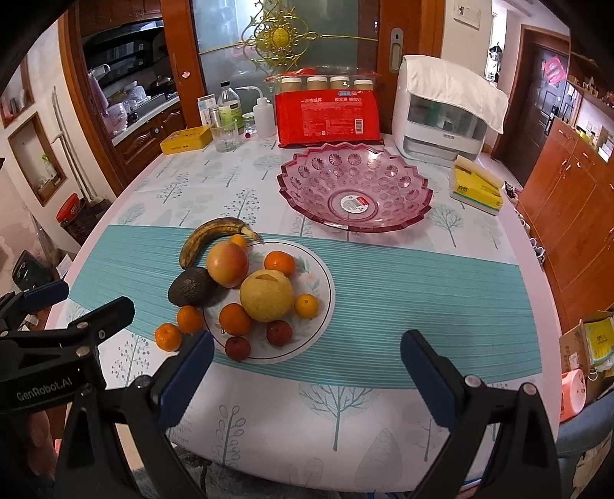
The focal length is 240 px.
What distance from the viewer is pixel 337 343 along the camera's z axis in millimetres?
290

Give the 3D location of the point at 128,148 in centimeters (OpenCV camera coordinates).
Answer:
(-117.7, -75.6, 105.7)

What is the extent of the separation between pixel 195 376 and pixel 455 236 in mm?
466

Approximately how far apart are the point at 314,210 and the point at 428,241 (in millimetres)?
213

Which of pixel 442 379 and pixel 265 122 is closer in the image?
pixel 442 379

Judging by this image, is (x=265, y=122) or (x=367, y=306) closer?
(x=367, y=306)

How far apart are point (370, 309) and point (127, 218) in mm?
593

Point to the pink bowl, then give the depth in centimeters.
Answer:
[354, 188], 46.8 centimeters

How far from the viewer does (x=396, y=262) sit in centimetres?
36.0

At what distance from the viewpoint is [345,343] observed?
29.0 centimetres

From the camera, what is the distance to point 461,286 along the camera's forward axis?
32.8cm

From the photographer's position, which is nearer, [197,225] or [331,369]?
[331,369]

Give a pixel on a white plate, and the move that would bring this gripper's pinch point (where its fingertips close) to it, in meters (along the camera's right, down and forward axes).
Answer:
(322, 276), offset (0.021, -0.017, 0.221)

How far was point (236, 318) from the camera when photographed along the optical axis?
0.272 m

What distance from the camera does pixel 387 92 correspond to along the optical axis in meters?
0.549

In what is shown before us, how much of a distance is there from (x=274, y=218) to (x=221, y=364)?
269mm

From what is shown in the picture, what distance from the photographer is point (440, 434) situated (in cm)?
20.4

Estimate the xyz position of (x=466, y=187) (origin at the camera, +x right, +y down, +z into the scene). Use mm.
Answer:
(356, -173, 418)

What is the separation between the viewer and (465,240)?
0.385 meters
